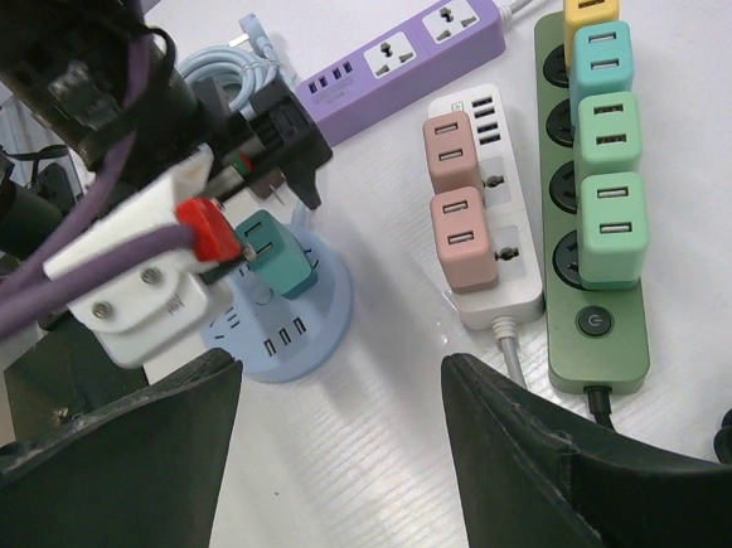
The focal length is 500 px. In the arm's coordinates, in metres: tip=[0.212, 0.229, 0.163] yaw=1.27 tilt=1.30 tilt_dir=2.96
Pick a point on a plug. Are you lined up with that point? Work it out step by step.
Plug: pixel (277, 256)
Spot straight below the gripper: (445, 431)
Offset right in the picture ~ -0.074 m
Offset up in the picture ~ 0.091 m
Picture right, in the arm's axes = (cos(yaw), sin(yaw)) = (cos(1.27), sin(1.27)) = (0.296, 0.955)
Picture up, in the arm's axes = (-sin(yaw), cos(yaw)) = (-0.955, 0.296)
Move = offset right * picture right + offset up * picture up = -0.074 * (0.296, 0.955) + 0.091 * (-0.955, 0.296) = (-0.109, -0.044) m
Target = tip + move = (0.212, 0.229) + (-0.109, -0.044) = (0.103, 0.185) m
Length of the move = sqrt((-0.109)**2 + (-0.044)**2) = 0.118 m
Lined up (within 0.02 m)? 0.118 >= 0.02, so no
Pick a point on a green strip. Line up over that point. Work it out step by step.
Green strip: pixel (582, 340)
Spot straight below the gripper: (445, 431)
Offset right in the picture ~ 0.077 m
Offset up in the picture ~ 0.036 m
Picture right, in the arm's axes = (cos(yaw), sin(yaw)) = (cos(1.27), sin(1.27)) = (0.296, 0.955)
Picture up, in the arm's axes = (-sin(yaw), cos(yaw)) = (-0.955, 0.296)
Move = offset right * picture right + offset up * picture up = 0.077 * (0.296, 0.955) + 0.036 * (-0.955, 0.296) = (-0.012, 0.084) m
Target = tip + move = (0.212, 0.229) + (-0.012, 0.084) = (0.200, 0.313) m
Length of the move = sqrt((-0.012)**2 + 0.084**2) = 0.085 m
Already lined up (within 0.02 m)? 0.085 >= 0.02, so no
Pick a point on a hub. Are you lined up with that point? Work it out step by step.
Hub: pixel (313, 340)
Spot straight below the gripper: (445, 431)
Offset right in the picture ~ -0.073 m
Offset up in the picture ~ 0.055 m
Picture right, in the arm's axes = (cos(yaw), sin(yaw)) = (cos(1.27), sin(1.27)) = (0.296, 0.955)
Picture up, in the arm's axes = (-sin(yaw), cos(yaw)) = (-0.955, 0.296)
Move = offset right * picture right + offset up * picture up = -0.073 * (0.296, 0.955) + 0.055 * (-0.955, 0.296) = (-0.074, -0.053) m
Target = tip + move = (0.212, 0.229) + (-0.074, -0.053) = (0.138, 0.176) m
Length of the move = sqrt((-0.074)**2 + (-0.053)**2) = 0.091 m
Lined up (within 0.02 m)? 0.091 >= 0.02, so no
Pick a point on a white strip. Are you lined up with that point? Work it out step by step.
White strip: pixel (502, 284)
Spot straight below the gripper: (445, 431)
Offset right in the picture ~ 0.043 m
Offset up in the picture ~ 0.072 m
Picture right, in the arm's axes = (cos(yaw), sin(yaw)) = (cos(1.27), sin(1.27)) = (0.296, 0.955)
Picture up, in the arm's axes = (-sin(yaw), cos(yaw)) = (-0.955, 0.296)
Move = offset right * picture right + offset up * picture up = 0.043 * (0.296, 0.955) + 0.072 * (-0.955, 0.296) = (-0.056, 0.062) m
Target = tip + move = (0.212, 0.229) + (-0.056, 0.062) = (0.156, 0.291) m
Length of the move = sqrt((-0.056)**2 + 0.062**2) = 0.084 m
Lined up (within 0.02 m)? 0.084 >= 0.02, so no
